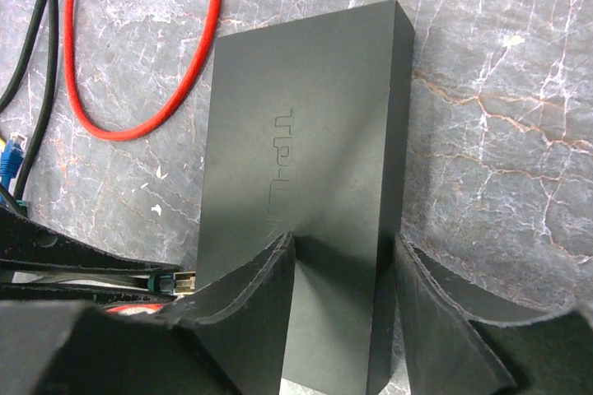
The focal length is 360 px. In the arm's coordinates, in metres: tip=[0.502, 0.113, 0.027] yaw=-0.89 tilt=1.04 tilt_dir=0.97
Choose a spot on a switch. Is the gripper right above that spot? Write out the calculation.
Switch: pixel (305, 140)
Where the gripper would land: (343, 239)
Gap right in the picture: about -0.014 m
Gap up in the picture: about 0.041 m
Picture right, in the arm's axes = (cos(yaw), sin(yaw)) = (cos(-0.89), sin(-0.89)) = (0.629, -0.777)
Picture up, in the arm's axes = (-sin(yaw), cos(yaw)) = (0.777, 0.629)
Move = gap right * picture right + gap up * picture up = -0.014 * (0.629, -0.777) + 0.041 * (0.777, 0.629) = (0.023, 0.037) m
Goal = tip + move = (0.502, 0.113) + (0.023, 0.037) = (0.525, 0.150) m
Distance to move = sqrt(0.023^2 + 0.037^2) = 0.044 m
Lined up (within 0.02 m)? 0.044 >= 0.02, so no
